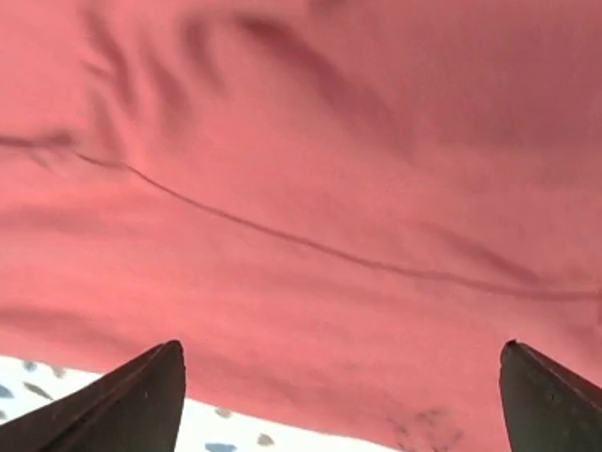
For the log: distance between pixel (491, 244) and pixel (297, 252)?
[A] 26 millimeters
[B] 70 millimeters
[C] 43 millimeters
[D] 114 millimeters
[B]
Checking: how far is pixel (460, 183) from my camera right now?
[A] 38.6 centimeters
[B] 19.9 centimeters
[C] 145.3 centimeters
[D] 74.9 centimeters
[B]
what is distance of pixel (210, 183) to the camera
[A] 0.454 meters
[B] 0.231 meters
[B]
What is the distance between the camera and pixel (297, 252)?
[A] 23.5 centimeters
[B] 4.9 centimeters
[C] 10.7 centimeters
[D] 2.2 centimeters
[A]
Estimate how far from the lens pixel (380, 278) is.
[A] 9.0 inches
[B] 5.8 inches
[A]
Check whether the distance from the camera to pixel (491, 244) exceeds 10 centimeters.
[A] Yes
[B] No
[A]
